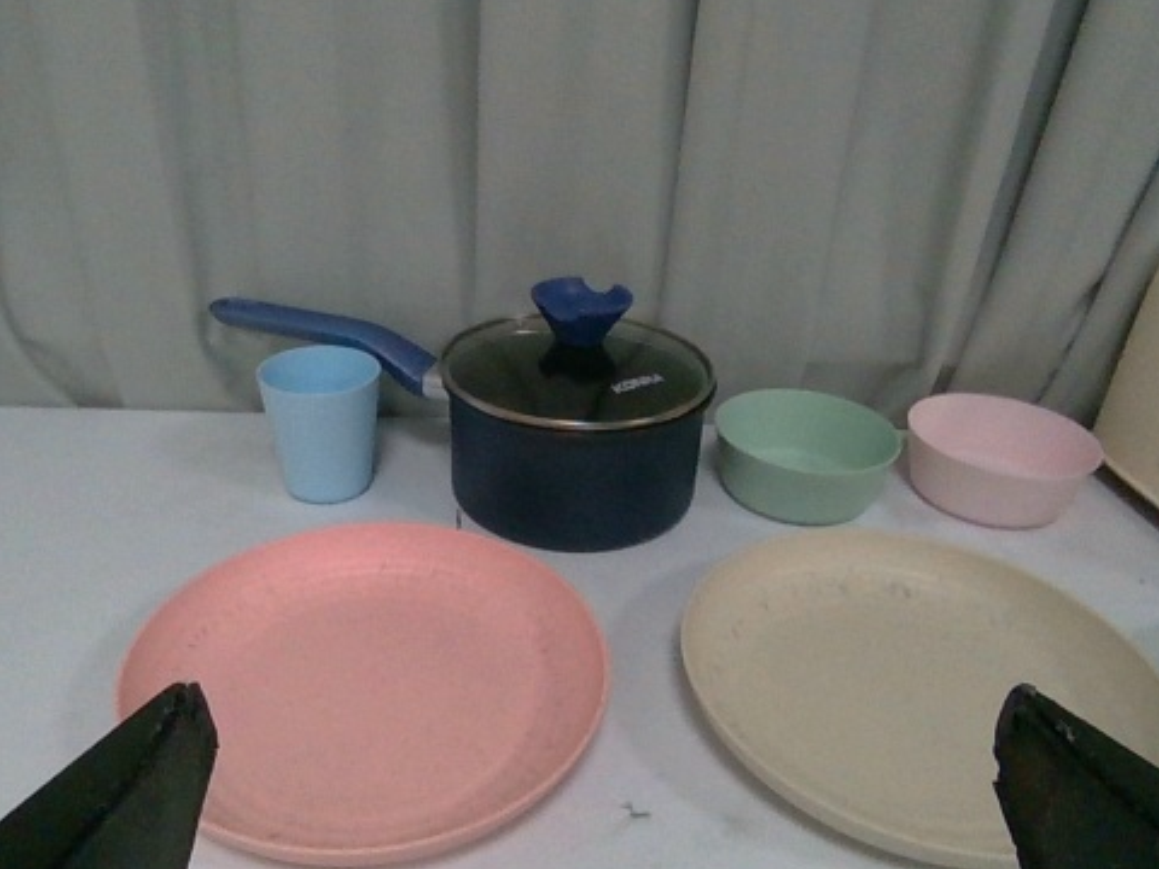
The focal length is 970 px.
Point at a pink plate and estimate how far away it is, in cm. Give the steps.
Pixel: (404, 679)
Edges: (119, 695), (607, 695)
Apparent size = 607 − 119 = 488 px
Physical size ≈ 22.4 cm
Distance = focal length × physical size / apparent size = 970 × 22.4 / 488 = 44.5 cm
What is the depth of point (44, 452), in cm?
67.6
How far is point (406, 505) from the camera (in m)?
0.627
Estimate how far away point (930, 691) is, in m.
0.469
